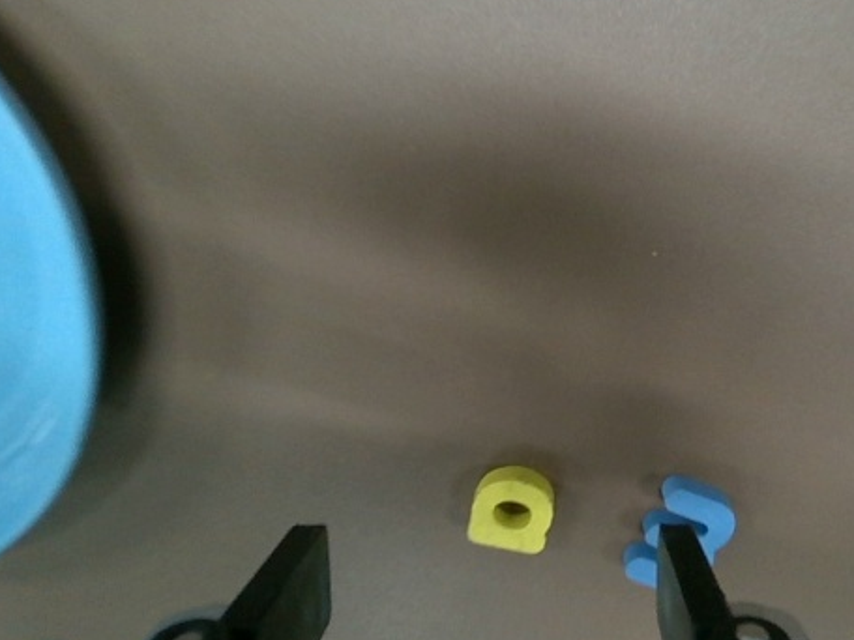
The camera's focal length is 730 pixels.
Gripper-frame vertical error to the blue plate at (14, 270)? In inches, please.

2.4 in up.

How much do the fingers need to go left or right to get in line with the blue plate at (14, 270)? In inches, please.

5.2 in to the left.

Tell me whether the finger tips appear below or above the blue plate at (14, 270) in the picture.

Below.

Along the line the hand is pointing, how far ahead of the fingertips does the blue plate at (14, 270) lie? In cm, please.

3.5 cm.

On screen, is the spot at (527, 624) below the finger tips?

Yes.

